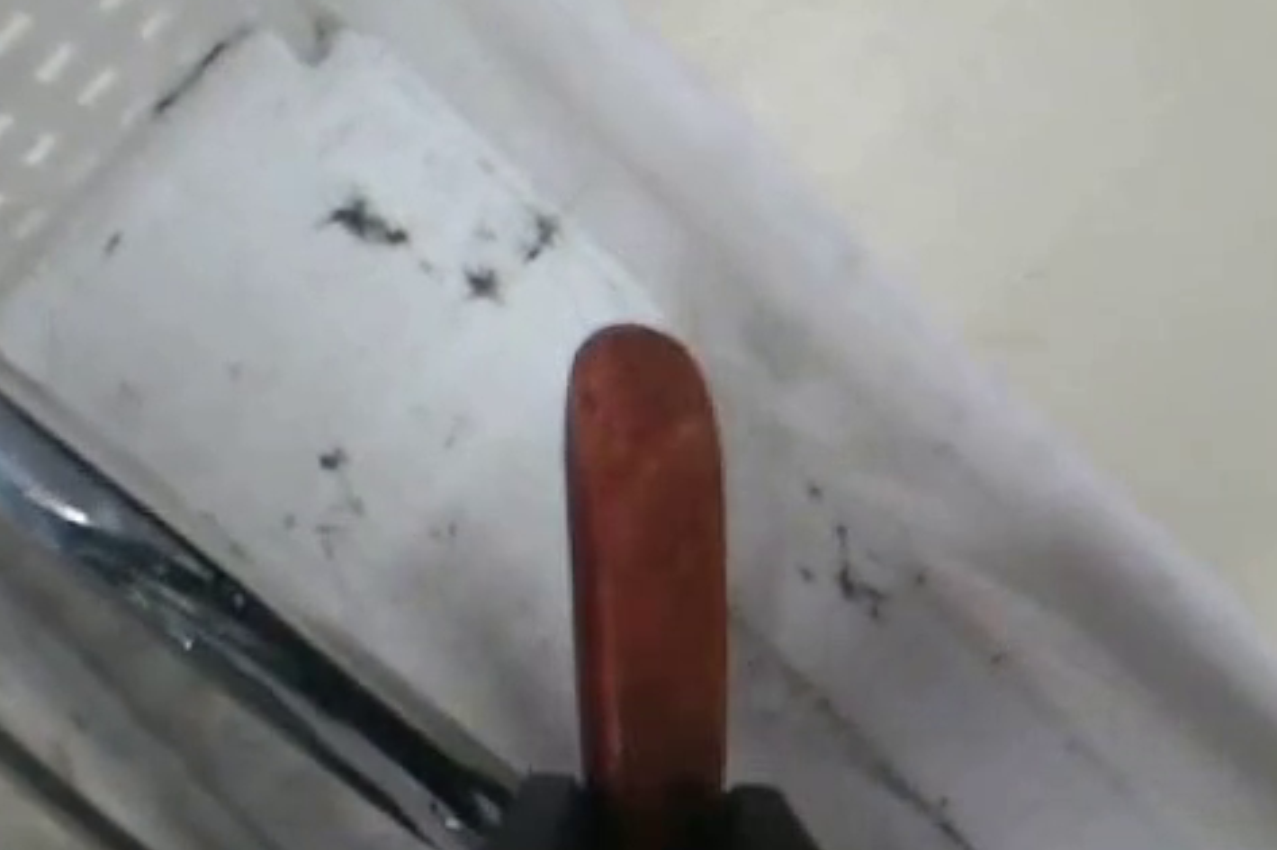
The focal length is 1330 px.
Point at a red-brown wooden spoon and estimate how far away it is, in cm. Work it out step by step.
Position in the image: (646, 549)
Endpoints: (586, 787), (723, 782)
Span in pixels = √((723 - 586)² + (787 - 782)²) = 137 px
Physical span ≈ 1.1 cm
Depth = focal length × physical span / span in pixels = 1330 × 1.1 / 137 = 10.7 cm
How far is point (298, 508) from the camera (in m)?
0.15
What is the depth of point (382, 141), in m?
0.15
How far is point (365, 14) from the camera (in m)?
0.15
